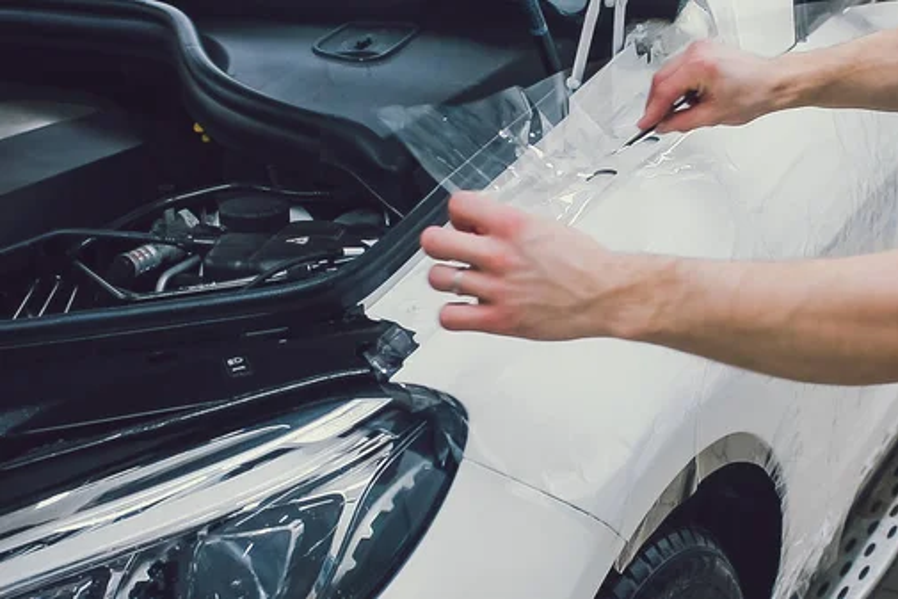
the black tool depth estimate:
1.74 metres
